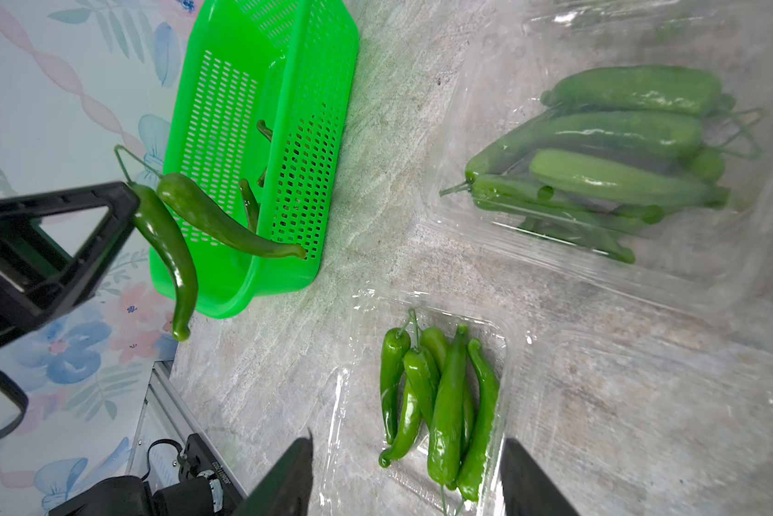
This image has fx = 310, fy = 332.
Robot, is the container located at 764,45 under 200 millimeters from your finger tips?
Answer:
No.
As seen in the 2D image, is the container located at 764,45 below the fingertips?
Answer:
No.
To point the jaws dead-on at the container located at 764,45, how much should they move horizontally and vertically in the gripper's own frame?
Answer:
Right: 198 millimeters and up: 119 millimeters.
